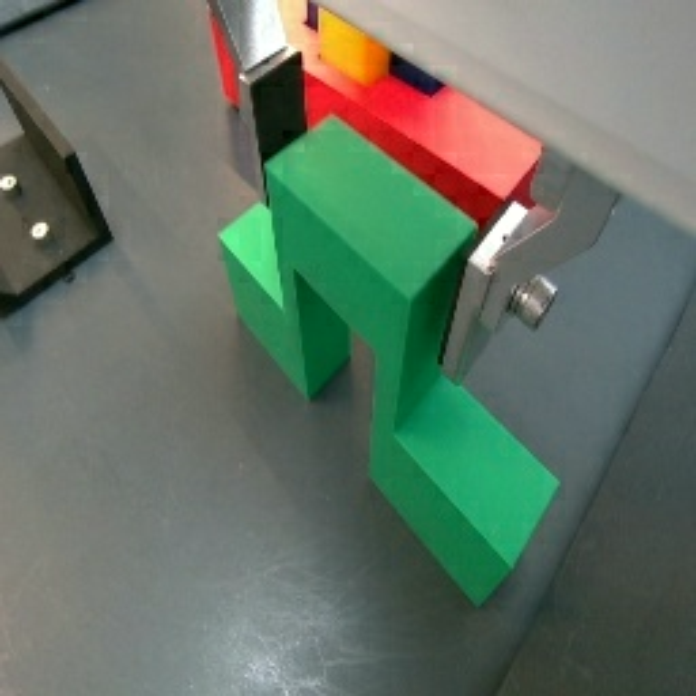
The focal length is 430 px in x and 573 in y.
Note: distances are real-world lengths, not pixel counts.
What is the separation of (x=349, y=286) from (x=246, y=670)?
4.61 inches

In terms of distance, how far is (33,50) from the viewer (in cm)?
37.8

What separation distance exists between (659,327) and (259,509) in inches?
8.73

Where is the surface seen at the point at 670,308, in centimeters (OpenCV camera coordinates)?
(18.4, -1.6, 23.4)

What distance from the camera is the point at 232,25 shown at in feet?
0.44

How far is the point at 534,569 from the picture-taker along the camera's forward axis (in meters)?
0.17

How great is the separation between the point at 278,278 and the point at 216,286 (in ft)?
0.24

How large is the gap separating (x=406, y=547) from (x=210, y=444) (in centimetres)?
9.7

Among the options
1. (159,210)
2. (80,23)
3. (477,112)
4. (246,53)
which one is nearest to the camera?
(246,53)

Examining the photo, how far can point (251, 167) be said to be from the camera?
0.970 feet

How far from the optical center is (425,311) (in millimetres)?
120

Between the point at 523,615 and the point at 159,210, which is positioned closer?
the point at 523,615

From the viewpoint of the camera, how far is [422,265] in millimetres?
114

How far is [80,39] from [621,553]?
19.35 inches

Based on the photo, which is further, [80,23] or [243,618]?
[80,23]

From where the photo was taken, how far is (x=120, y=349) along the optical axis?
8.98 inches

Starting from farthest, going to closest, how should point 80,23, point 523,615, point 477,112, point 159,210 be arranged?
point 80,23 > point 159,210 > point 477,112 > point 523,615

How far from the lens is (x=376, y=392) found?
149 millimetres

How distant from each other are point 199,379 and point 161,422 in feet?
0.08

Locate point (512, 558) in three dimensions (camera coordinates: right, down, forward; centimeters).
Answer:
(5.4, 5.0, 13.3)

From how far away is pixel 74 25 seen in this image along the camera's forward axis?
397 millimetres

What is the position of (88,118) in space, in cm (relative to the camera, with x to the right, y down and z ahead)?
(-19.7, -13.5, 32.8)
